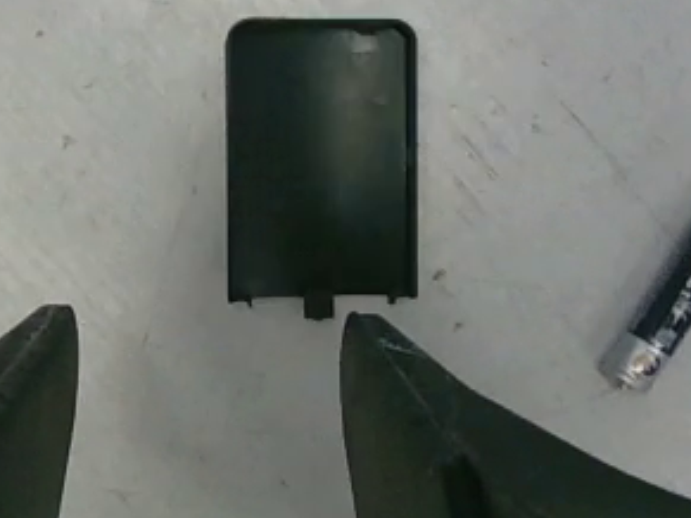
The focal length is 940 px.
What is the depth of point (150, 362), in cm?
19.8
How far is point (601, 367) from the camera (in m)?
0.192
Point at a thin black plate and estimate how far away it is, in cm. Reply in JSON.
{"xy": [319, 89], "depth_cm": 19.2}
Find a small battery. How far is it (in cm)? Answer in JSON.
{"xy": [642, 350], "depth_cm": 18.5}
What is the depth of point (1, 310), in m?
0.199
